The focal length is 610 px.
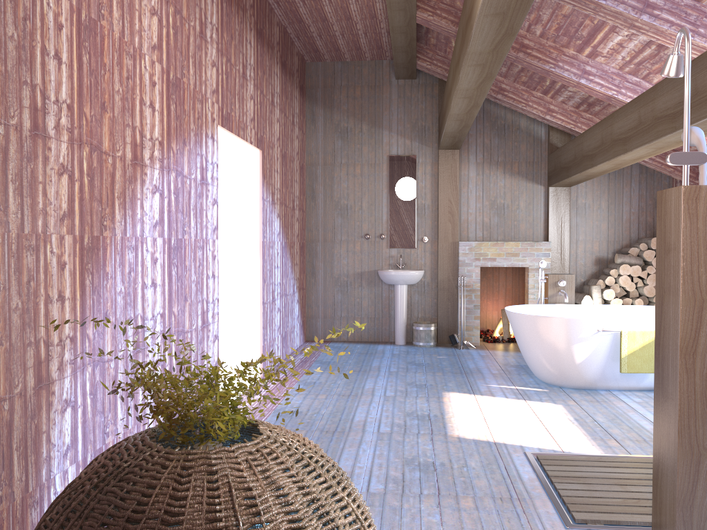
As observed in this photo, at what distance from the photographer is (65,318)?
2600mm

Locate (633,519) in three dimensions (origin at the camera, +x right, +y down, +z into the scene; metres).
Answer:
(1.26, 1.15, 2.76)

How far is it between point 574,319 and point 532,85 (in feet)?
9.98

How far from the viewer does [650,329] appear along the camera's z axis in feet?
16.4

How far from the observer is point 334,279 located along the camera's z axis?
800 centimetres

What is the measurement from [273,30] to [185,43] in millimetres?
2537

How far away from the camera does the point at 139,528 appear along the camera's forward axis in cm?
128

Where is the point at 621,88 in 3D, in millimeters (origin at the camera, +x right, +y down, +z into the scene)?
(2379, -1569, 5444)

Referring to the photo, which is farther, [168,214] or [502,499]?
[168,214]

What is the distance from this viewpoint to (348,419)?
4393mm

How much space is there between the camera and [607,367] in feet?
16.9

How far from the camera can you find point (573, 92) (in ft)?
21.3

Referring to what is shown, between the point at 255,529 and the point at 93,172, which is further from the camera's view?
the point at 93,172

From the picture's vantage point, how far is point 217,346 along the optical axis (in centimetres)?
454

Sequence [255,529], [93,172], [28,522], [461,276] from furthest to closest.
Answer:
[461,276] > [93,172] > [28,522] > [255,529]

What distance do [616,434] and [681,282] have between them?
2.03 metres

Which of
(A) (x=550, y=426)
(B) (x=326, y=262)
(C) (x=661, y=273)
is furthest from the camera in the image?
(B) (x=326, y=262)

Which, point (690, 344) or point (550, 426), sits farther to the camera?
point (550, 426)

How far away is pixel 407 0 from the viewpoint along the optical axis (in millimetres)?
5307

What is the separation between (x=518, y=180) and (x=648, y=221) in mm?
1671

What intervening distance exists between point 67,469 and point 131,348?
73cm

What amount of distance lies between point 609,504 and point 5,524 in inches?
102

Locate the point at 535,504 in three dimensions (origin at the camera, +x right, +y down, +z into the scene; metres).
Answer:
(0.88, 1.15, 2.95)
